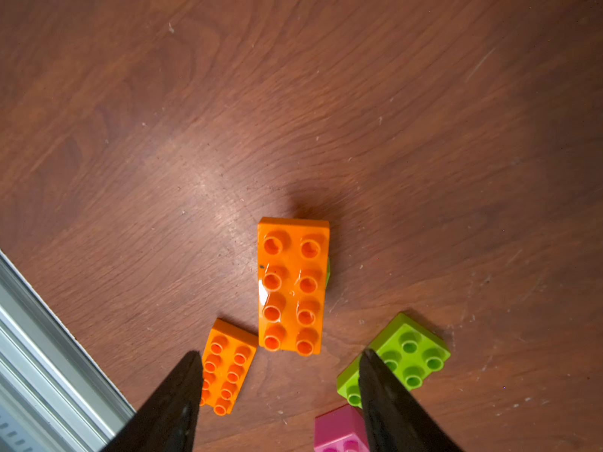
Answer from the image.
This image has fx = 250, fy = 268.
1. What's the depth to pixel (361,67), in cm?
Roughly 11.7 centimeters
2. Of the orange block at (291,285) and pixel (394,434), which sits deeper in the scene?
The orange block at (291,285)
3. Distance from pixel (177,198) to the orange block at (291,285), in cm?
Roughly 8.4 centimeters
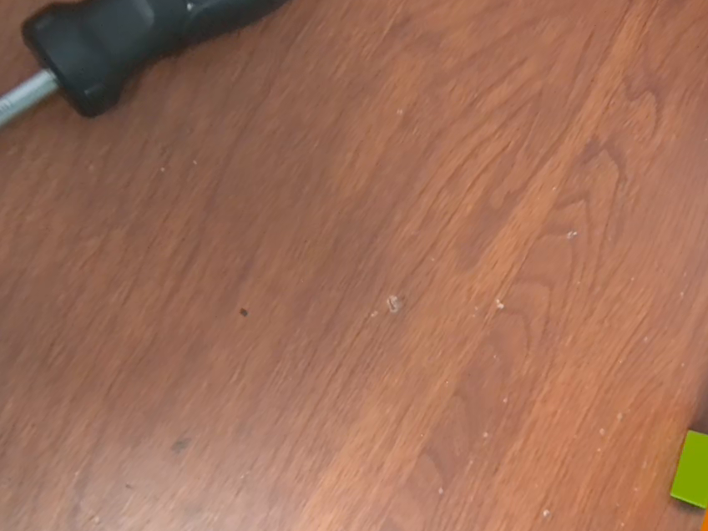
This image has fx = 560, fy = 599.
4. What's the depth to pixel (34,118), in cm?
Roughly 15.2 centimeters
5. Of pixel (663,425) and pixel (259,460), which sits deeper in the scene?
Pixel (663,425)
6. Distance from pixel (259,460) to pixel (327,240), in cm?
Roughly 6.8 centimeters
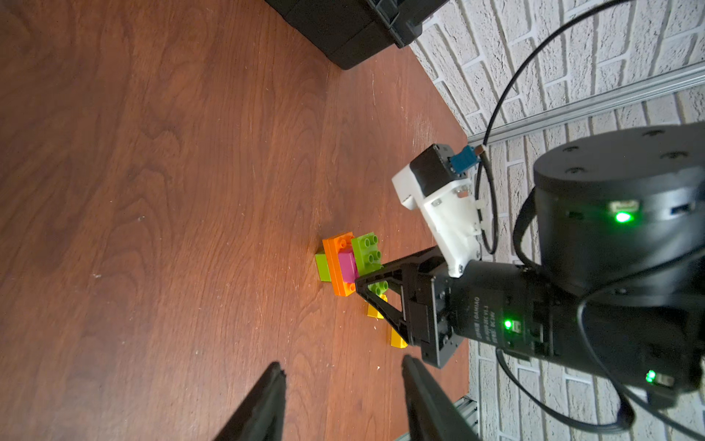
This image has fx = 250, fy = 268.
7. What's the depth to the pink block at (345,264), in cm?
Roughly 27.6 centimeters
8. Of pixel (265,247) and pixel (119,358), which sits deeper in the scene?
Pixel (265,247)
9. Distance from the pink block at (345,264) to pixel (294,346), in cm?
Roughly 9.9 centimeters
